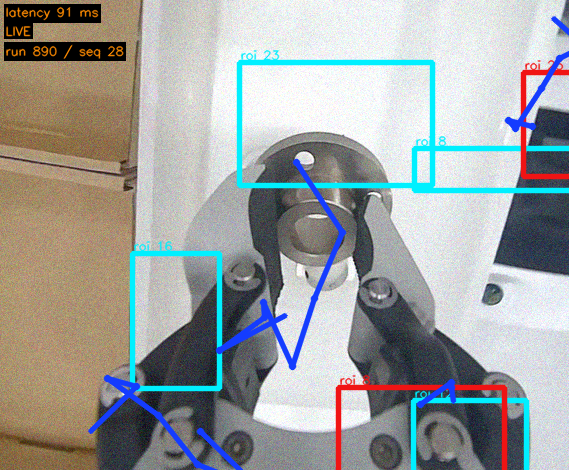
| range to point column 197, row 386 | 7.1 cm |
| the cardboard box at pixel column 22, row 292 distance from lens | 31.8 cm |
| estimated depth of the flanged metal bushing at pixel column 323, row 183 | 11.9 cm |
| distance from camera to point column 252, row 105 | 26.4 cm |
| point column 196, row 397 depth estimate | 6.9 cm |
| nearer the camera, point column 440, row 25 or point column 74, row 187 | point column 440, row 25 |
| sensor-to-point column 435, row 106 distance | 26.1 cm |
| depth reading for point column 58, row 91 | 26.4 cm |
